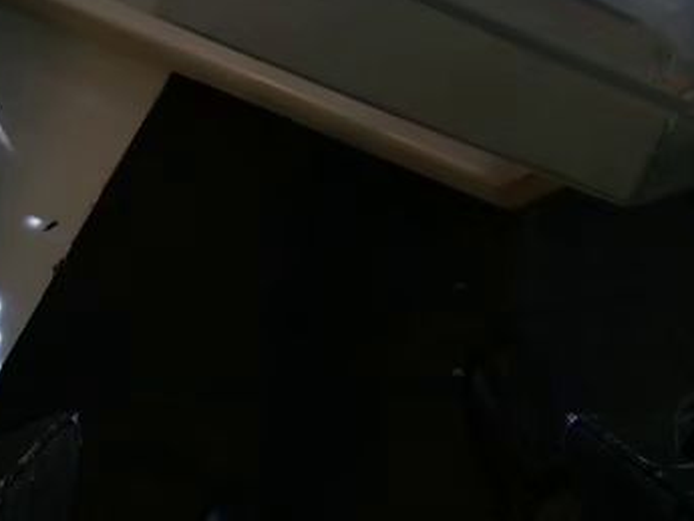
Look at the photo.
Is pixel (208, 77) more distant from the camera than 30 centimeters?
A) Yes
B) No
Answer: A)
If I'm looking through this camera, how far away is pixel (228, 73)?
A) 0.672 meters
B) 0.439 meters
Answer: A)
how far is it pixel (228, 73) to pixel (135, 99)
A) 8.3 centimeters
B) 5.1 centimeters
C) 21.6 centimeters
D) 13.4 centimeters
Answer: A)
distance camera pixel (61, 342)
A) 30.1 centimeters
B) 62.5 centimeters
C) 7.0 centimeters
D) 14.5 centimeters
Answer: B)
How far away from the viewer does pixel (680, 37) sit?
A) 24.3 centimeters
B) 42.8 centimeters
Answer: B)
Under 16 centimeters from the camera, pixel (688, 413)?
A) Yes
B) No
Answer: B)
